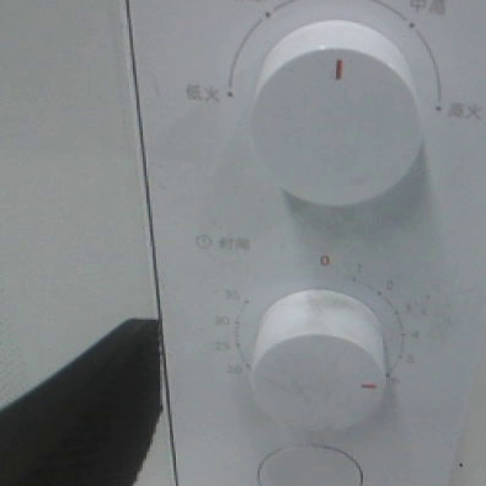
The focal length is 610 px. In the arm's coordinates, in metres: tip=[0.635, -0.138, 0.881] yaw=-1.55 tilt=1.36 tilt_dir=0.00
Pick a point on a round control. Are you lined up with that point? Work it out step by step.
Round control: pixel (335, 111)
Where the gripper would land if lowered straight down: below the image
Error right in the image ≈ -0.002 m
Error up in the image ≈ 0.037 m
Image right, in the arm's axes = (cos(yaw), sin(yaw)) = (cos(-1.55), sin(-1.55)) = (0.021, -1.000)
Image up, in the arm's axes = (-sin(yaw), cos(yaw)) = (1.000, 0.021)
Move = error right · image right + error up · image up = -0.002 · (0.021, -1.000) + 0.037 · (1.000, 0.021) = (0.037, 0.003) m
Target = tip + move = (0.635, -0.138) + (0.037, 0.003) = (0.672, -0.135) m
Length of the move = √(0.037² + 0.003²) = 0.037 m
Lined up (within 0.02 m)? 0.037 ≥ 0.02, so no
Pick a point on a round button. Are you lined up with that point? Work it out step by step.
Round button: pixel (310, 478)
Where the gripper would land if lowered straight down: below the image
Error right in the image ≈ 0.003 m
Error up in the image ≈ 0.045 m
Image right, in the arm's axes = (cos(yaw), sin(yaw)) = (cos(-1.55), sin(-1.55)) = (0.021, -1.000)
Image up, in the arm's axes = (-sin(yaw), cos(yaw)) = (1.000, 0.021)
Move = error right · image right + error up · image up = 0.003 · (0.021, -1.000) + 0.045 · (1.000, 0.021) = (0.045, -0.002) m
Target = tip + move = (0.635, -0.138) + (0.045, -0.002) = (0.680, -0.140) m
Length of the move = √(0.045² + (-0.002)²) = 0.045 m
Lined up (within 0.02 m)? 0.045 ≥ 0.02, so no
